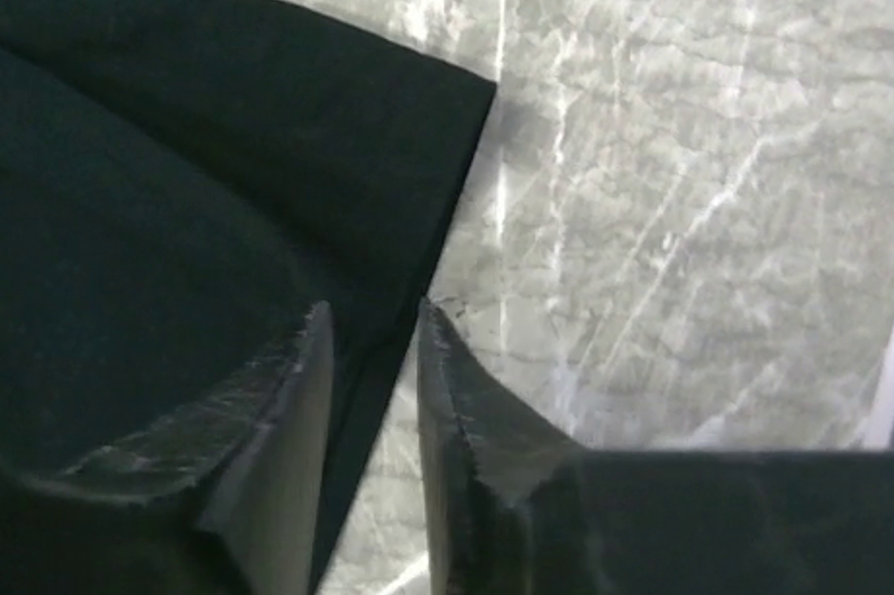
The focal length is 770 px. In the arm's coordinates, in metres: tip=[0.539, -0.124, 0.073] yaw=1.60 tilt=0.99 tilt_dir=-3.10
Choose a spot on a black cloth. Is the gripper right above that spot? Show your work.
Black cloth: pixel (66, 165)
Where the gripper would land: (385, 320)
Error right in the picture ≈ -0.086 m
Error up in the picture ≈ 0.042 m
Picture right, in the arm's axes = (cos(yaw), sin(yaw)) = (cos(1.60), sin(1.60)) = (-0.029, 1.000)
Picture up, in the arm's axes = (-sin(yaw), cos(yaw)) = (-1.000, -0.029)
Move = error right × picture right + error up × picture up = -0.086 × (-0.029, 1.000) + 0.042 × (-1.000, -0.029) = (-0.040, -0.087) m
Target = tip + move = (0.539, -0.124) + (-0.040, -0.087) = (0.499, -0.211) m
Length of the move = √((-0.040)² + (-0.087)²) = 0.096 m
Lined up (within 0.02 m)? 0.096 ≥ 0.02, so no
